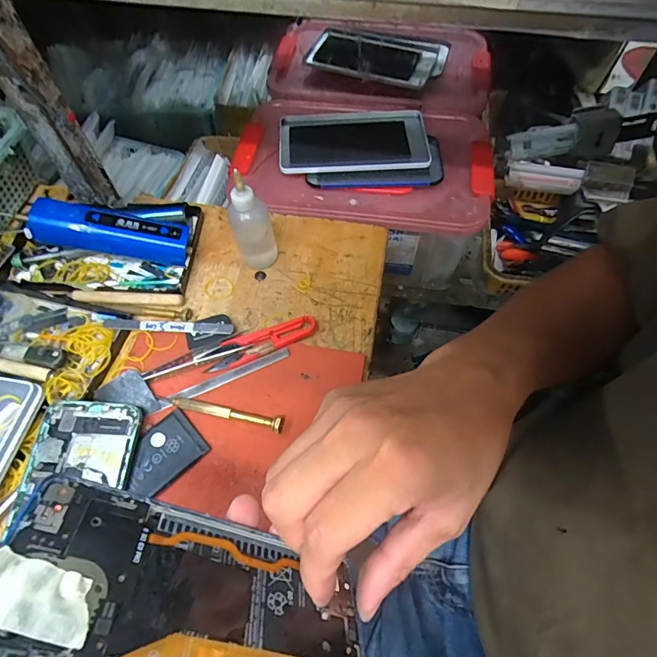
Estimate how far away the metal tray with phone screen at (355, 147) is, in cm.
54.8
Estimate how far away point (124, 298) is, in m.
0.403
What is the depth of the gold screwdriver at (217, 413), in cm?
34.6
